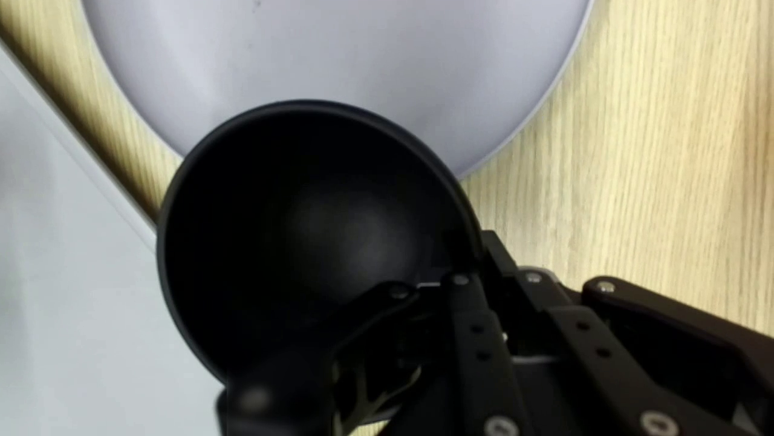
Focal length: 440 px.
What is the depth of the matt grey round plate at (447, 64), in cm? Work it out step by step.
True size ≈ 22.9 cm
Edges: (121, 88), (550, 88)
Size in the image = 550 - 121 = 429 px
Distance from the camera = focal length * true size / size in the image = 440 * 22.9 / 429 = 23.5 cm
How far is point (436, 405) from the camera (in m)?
0.086
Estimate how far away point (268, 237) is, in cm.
20.6
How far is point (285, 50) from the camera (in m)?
0.238
